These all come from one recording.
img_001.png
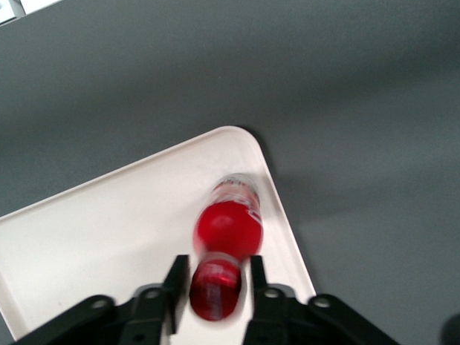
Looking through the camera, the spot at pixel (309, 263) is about 32.0 cm away.
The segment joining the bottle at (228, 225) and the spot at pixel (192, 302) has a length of 6.0 cm.
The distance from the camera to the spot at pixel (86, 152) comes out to 32.8 cm.
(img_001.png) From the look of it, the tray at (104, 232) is 33.8 cm from the camera.
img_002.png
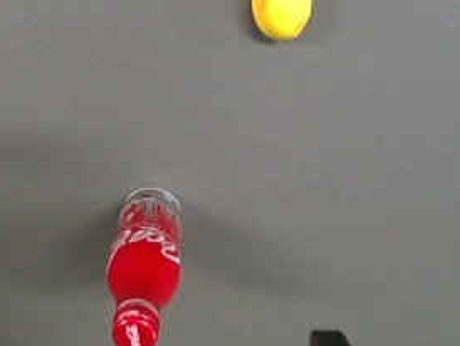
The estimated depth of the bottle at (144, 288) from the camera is 42.0 cm.
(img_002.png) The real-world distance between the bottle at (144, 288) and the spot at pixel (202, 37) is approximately 20.9 cm.
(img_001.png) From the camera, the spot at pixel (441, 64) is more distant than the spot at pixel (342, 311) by 18.5 cm.
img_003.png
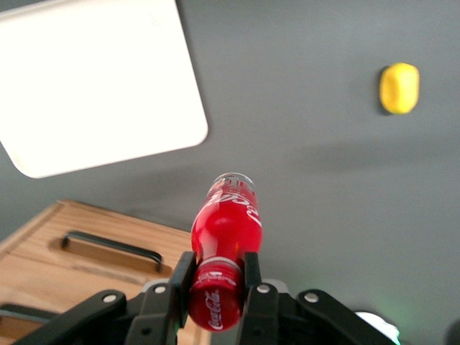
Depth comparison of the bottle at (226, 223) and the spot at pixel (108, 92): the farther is the spot at pixel (108, 92).
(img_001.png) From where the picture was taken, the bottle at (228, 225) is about 18.7 cm away.
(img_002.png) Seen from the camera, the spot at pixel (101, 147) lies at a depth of 53.8 cm.
